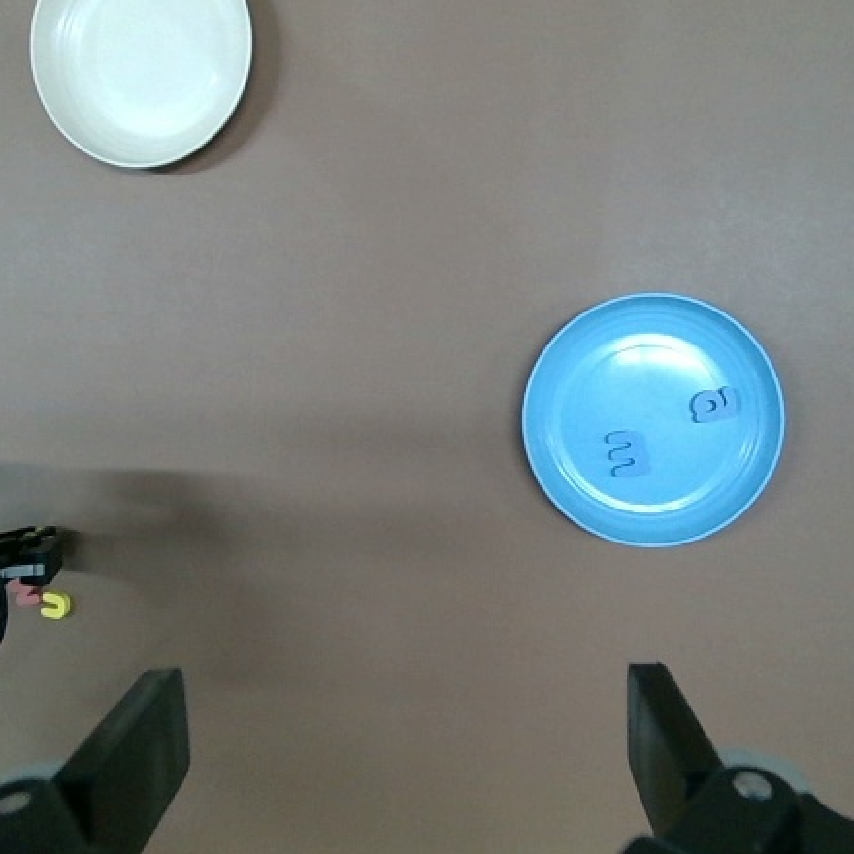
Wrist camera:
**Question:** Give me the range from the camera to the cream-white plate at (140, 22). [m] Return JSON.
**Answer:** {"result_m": 0.633}

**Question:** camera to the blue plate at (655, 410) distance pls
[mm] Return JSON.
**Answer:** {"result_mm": 593}

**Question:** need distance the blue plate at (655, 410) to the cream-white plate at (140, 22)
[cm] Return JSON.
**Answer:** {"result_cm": 54.0}

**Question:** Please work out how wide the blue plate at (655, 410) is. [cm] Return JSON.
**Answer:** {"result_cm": 19.6}

